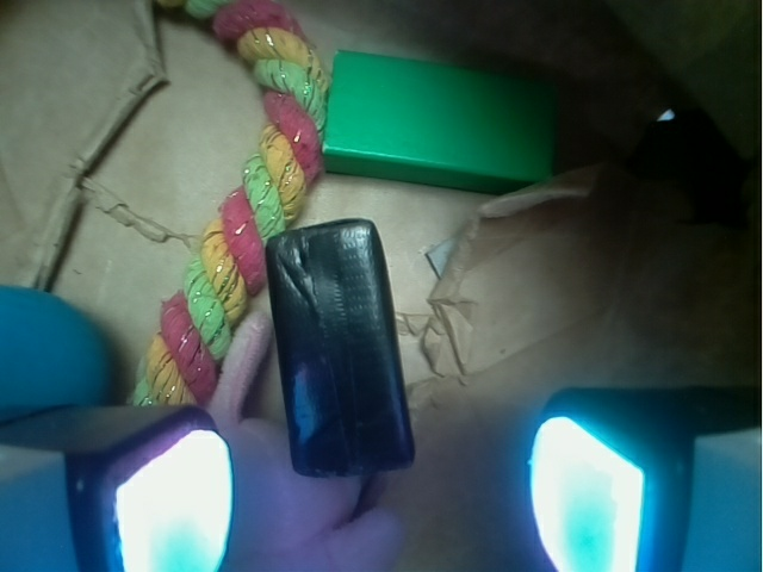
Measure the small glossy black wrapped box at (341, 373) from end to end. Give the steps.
Physical span ≈ 4.6 cm
Endpoints: (322, 223), (355, 475)
Apparent span = √((355 - 322)² + (475 - 223)²) = 254 px
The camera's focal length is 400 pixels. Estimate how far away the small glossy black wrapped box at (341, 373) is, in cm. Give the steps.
Depth = focal length × physical span / apparent span = 400 × 4.6 / 254 = 7.2 cm
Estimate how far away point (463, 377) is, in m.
0.111
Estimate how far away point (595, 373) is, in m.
0.116
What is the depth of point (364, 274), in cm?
7.0
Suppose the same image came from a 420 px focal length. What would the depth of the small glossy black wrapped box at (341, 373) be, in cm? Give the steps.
Depth = focal length × physical span / apparent span = 420 × 4.6 / 254 = 7.6 cm
